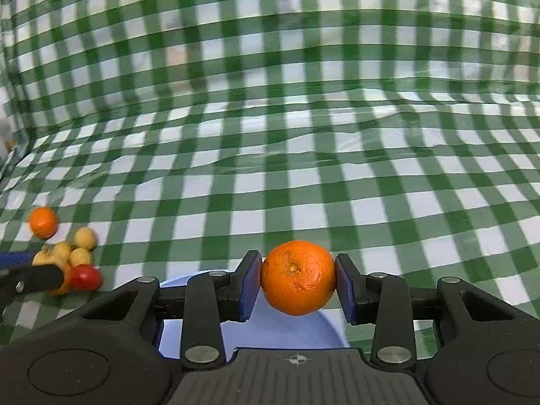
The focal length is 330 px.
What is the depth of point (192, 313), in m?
0.072
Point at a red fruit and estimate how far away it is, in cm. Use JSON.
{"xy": [87, 279], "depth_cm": 26.3}
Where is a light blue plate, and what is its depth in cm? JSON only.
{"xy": [269, 328], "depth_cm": 24.0}
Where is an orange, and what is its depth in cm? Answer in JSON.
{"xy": [297, 273], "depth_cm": 12.6}
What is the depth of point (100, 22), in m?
0.416
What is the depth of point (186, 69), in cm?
48.6
